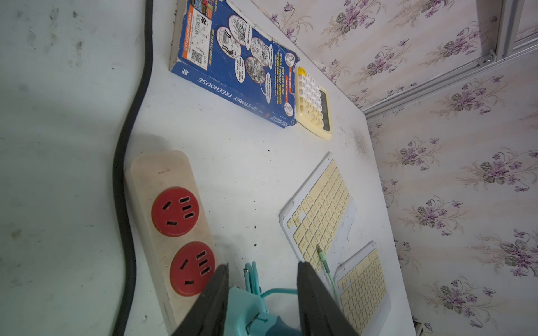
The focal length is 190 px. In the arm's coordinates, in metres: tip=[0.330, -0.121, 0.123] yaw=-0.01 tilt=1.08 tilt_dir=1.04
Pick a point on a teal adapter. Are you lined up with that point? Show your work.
Teal adapter: pixel (247, 308)
Where the gripper would land if lowered straight down: (196, 265)
Error right in the image ≈ 0.018 m
Error up in the image ≈ -0.023 m
Image right, in the arm's axes = (cos(yaw), sin(yaw)) = (cos(-0.01), sin(-0.01)) = (1.000, -0.010)
Image up, in the arm's axes = (-sin(yaw), cos(yaw)) = (0.010, 1.000)
Move = error right × image right + error up × image up = 0.018 × (1.000, -0.010) + (-0.023) × (0.010, 1.000) = (0.018, -0.023) m
New position = tip + move = (0.330, -0.121) + (0.018, -0.023) = (0.348, -0.144) m
Distance to move = √(0.018² + (-0.023)²) = 0.029 m
Lined up (within 0.02 m)? 0.029 ≥ 0.02, so no
